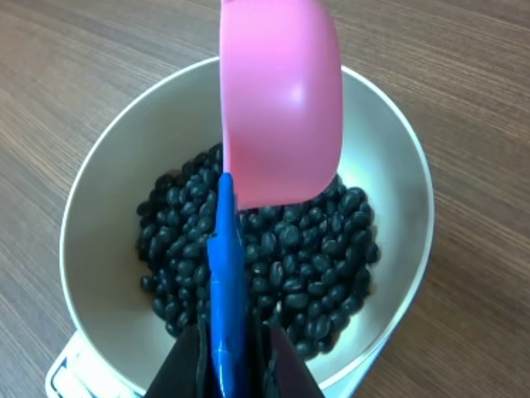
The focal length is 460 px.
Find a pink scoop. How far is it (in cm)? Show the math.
Location: (282, 81)
Edges: (222, 98), (341, 98)
Span in pixels = 341 - 222 = 119 px
Actual span ≈ 3.3 cm
Distance from the camera = focal length × actual span / span in pixels = 460 × 3.3 / 119 = 12.8 cm
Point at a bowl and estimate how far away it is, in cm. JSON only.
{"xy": [165, 128], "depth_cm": 25.9}
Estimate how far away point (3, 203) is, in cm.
38.4
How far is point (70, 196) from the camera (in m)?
0.228
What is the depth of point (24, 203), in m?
0.376
